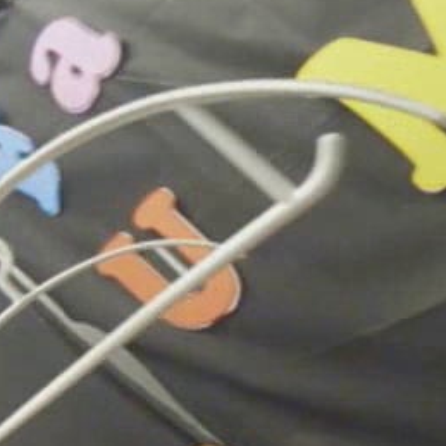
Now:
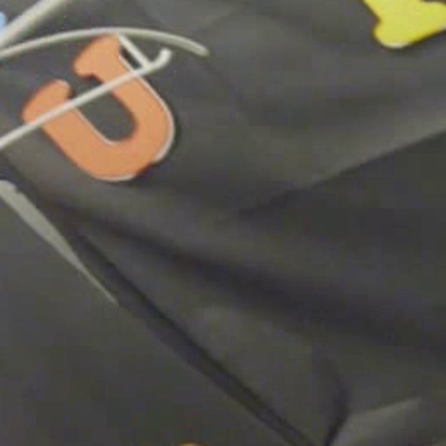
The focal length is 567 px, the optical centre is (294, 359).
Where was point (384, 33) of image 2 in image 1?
[422, 179]
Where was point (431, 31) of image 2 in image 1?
out of view
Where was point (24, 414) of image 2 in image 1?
out of view
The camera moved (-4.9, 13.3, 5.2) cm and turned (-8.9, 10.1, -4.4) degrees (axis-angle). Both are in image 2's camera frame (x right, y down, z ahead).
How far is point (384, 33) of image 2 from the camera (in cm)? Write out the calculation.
Same point in image 1: (422, 179)
Lens distortion: too large to triangulate
Estimated depth ~ 73.9 cm
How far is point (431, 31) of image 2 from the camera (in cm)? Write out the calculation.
Same point in image 1: out of view, so can't triangulate
Estimated depth ~ 72.3 cm
